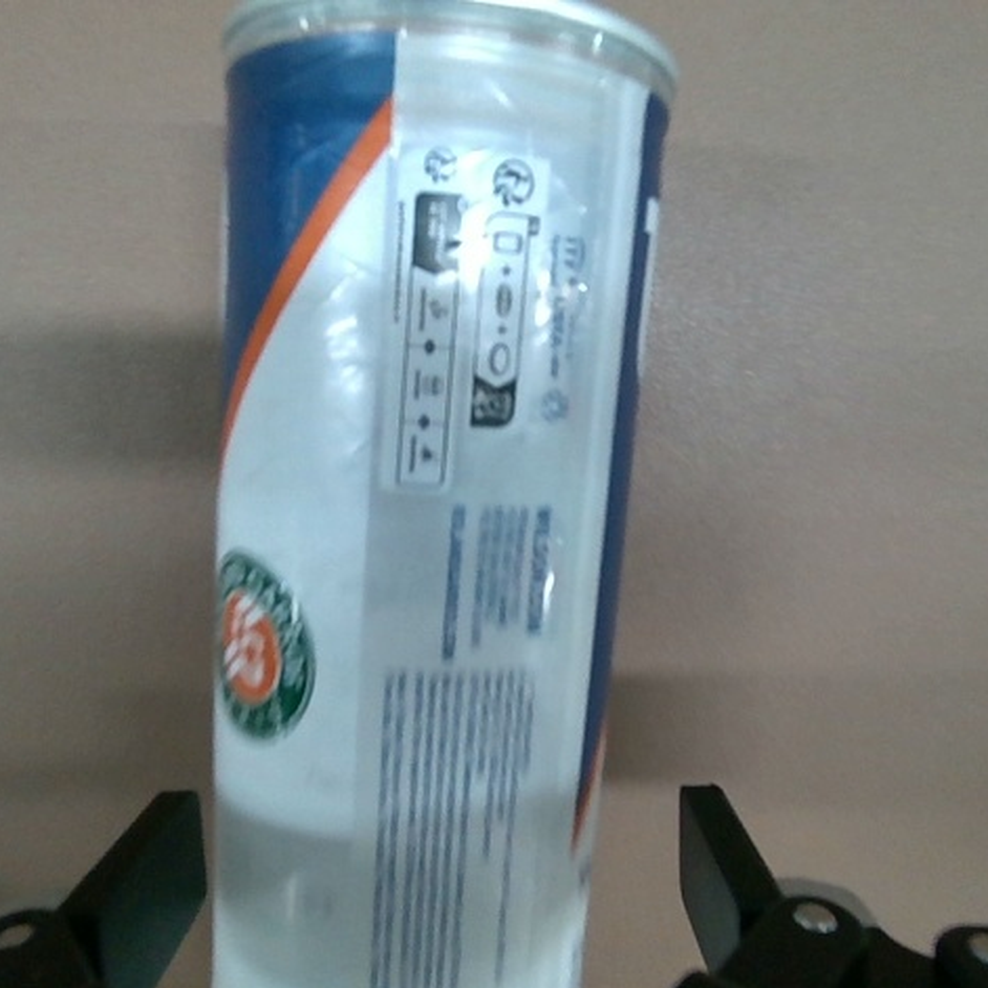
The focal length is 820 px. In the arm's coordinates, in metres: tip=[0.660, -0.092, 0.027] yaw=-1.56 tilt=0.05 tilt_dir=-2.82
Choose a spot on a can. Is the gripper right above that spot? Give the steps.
Can: at (431, 483)
Where the gripper would land: (442, 802)
Gap right in the image: about 0.002 m
Gap up in the image: about 0.072 m
Image right, in the arm's axes = (cos(yaw), sin(yaw)) = (cos(-1.56), sin(-1.56)) = (0.011, -1.000)
Image up, in the arm's axes = (-sin(yaw), cos(yaw)) = (1.000, 0.011)
Move = gap right * image right + gap up * image up = 0.002 * (0.011, -1.000) + 0.072 * (1.000, 0.011) = (0.072, -0.001) m
Target = tip + move = (0.660, -0.092) + (0.072, -0.001) = (0.732, -0.093) m
Distance to move = sqrt(0.072^2 + (-0.001)^2) = 0.072 m
Lined up (within 0.02 m)? 0.072 >= 0.02, so no
